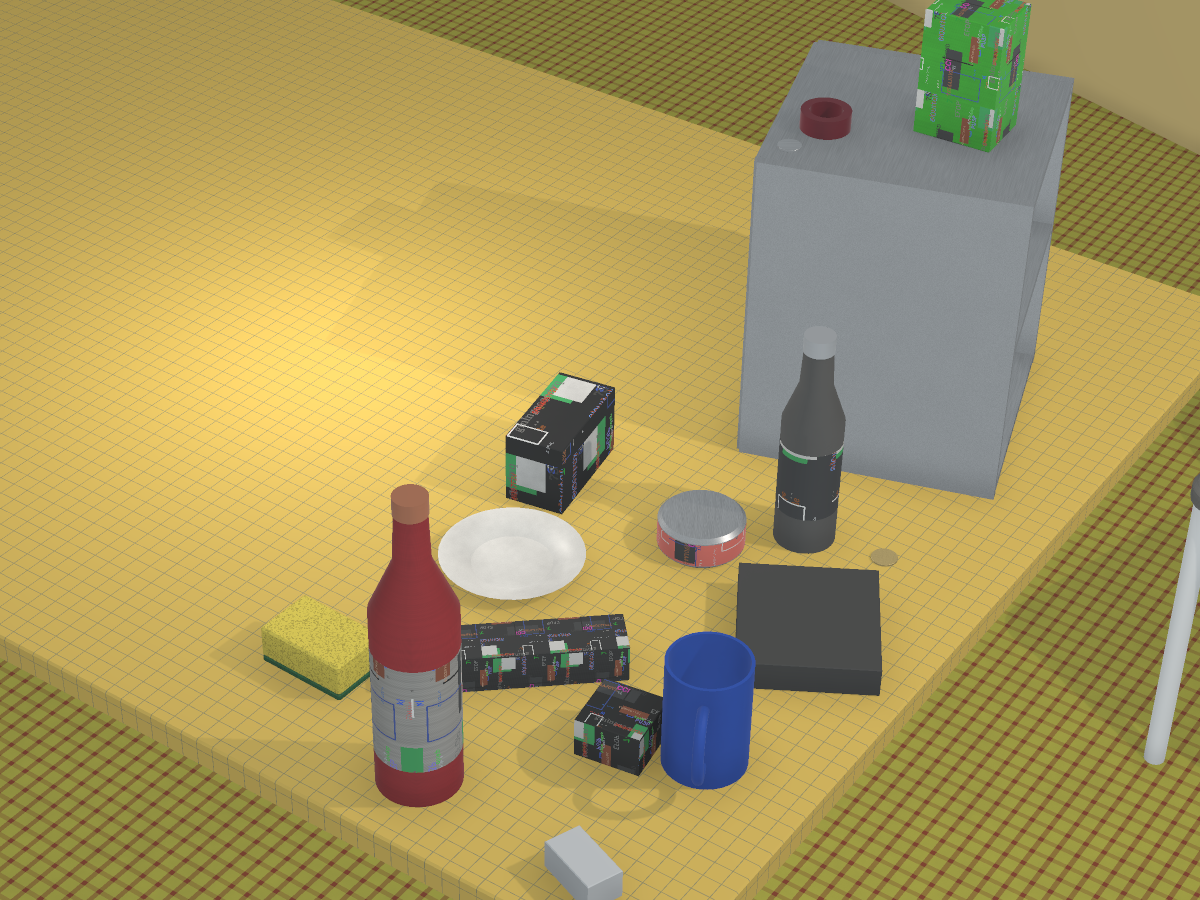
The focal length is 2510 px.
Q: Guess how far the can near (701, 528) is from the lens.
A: 2.37m
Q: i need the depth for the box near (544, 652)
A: 2.22m
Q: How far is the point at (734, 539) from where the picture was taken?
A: 2.37m
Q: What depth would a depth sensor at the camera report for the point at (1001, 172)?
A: 2.33m
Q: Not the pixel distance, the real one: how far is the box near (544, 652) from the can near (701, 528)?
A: 0.24m
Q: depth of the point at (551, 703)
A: 2.22m
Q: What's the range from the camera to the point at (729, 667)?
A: 2.15m
